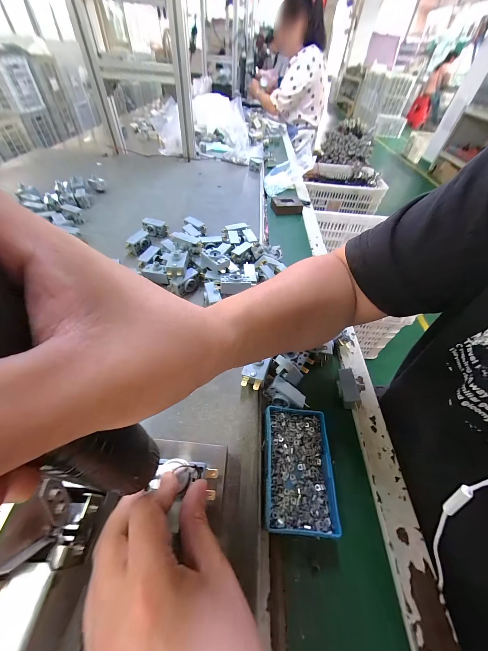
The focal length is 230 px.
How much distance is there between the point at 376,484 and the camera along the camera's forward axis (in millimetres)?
257

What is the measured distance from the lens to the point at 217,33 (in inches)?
68.89

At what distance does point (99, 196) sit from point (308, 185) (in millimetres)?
986

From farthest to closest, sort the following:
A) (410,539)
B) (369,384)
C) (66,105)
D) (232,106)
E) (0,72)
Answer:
(66,105)
(0,72)
(232,106)
(369,384)
(410,539)

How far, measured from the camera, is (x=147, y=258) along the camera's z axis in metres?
0.409

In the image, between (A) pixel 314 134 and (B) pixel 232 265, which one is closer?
(B) pixel 232 265

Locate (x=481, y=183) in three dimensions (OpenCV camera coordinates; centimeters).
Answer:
(16.7, -10.0, 16.4)

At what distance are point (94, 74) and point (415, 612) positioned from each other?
1230mm

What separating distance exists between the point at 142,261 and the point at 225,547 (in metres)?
0.396

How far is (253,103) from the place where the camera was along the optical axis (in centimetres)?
163.6

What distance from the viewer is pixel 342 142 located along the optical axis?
81.27 inches

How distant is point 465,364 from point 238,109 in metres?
1.123

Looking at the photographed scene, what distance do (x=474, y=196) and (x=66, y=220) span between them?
0.623 m

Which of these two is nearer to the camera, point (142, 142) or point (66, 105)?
point (142, 142)

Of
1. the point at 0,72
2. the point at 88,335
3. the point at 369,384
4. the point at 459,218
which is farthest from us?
the point at 0,72

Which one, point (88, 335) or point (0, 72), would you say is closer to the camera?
point (88, 335)

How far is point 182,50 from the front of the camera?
626mm

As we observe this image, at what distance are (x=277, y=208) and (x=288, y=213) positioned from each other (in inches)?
1.48

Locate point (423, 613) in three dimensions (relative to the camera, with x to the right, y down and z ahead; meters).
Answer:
(0.153, 0.244, 0.198)

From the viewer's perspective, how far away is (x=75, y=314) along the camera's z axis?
0.063 metres

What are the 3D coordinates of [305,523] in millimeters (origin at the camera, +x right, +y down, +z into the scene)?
(59, 193, 227)

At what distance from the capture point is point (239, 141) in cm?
78.4

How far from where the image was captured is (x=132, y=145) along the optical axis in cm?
103.2
